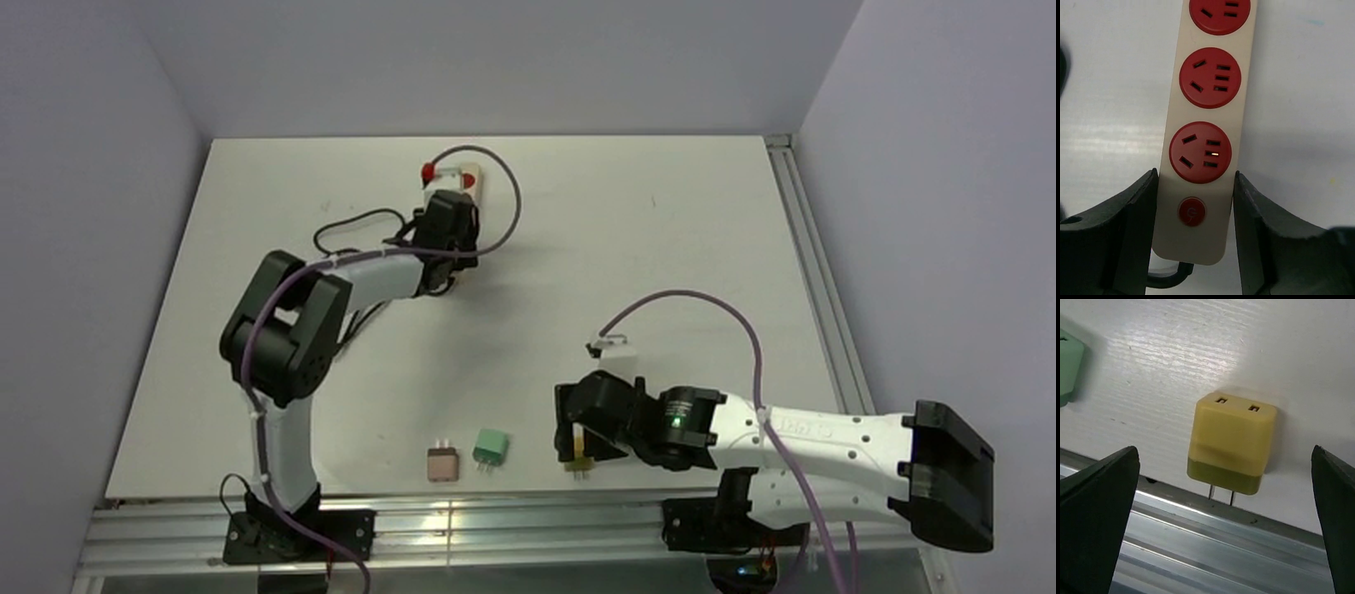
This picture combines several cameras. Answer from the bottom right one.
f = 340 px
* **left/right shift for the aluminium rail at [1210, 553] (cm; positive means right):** -1.1
